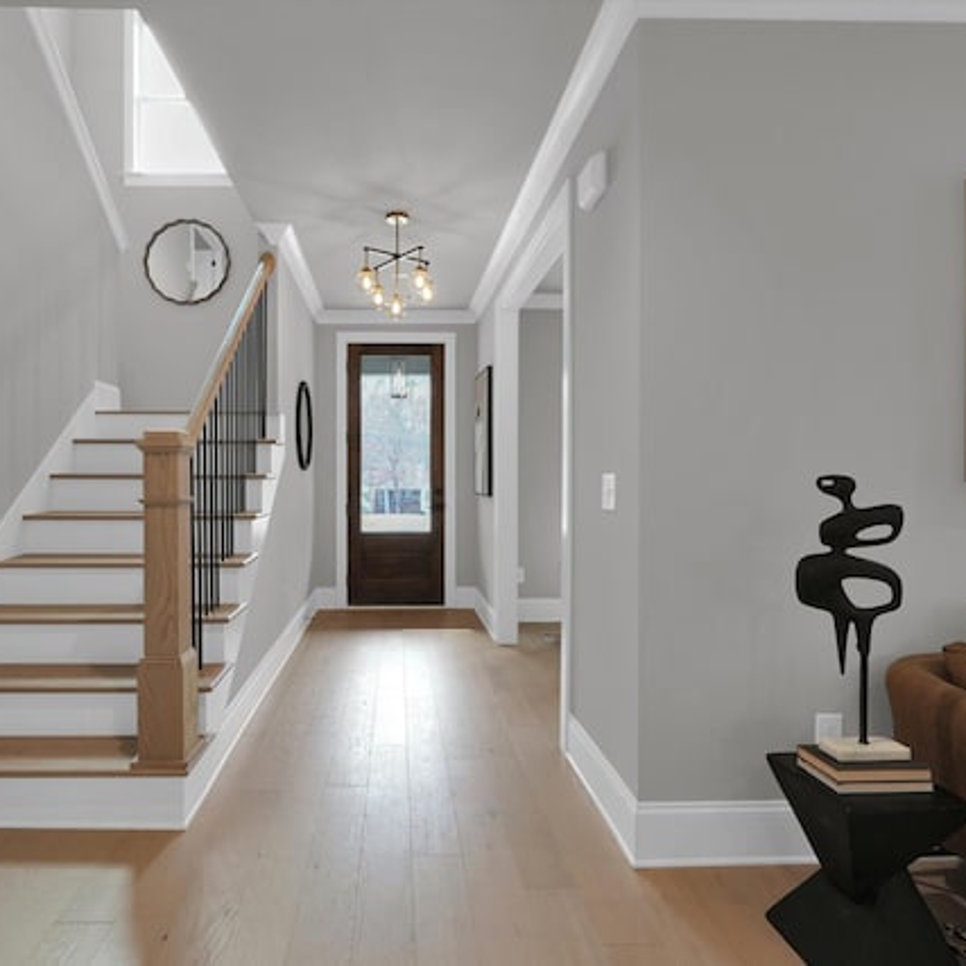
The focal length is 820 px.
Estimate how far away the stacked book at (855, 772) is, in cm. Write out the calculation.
Endpoints: (795, 764), (933, 785)
Real size ~ 31.9 cm
Apparent size = sqrt((933 - 795)**2 + (785 - 764)**2) = 140 px
Distance = focal length * real size / apparent size = 820 * 31.9 / 140 = 186.8 cm
